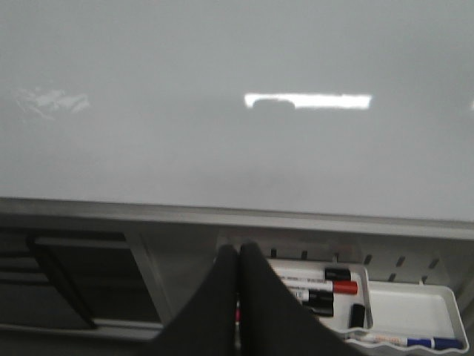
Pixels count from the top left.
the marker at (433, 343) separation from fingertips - 0.425 m.
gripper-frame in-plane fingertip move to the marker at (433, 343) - 0.231 m to the right, 0.272 m down.
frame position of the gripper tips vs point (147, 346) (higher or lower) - Higher.
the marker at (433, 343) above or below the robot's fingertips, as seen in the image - Below.
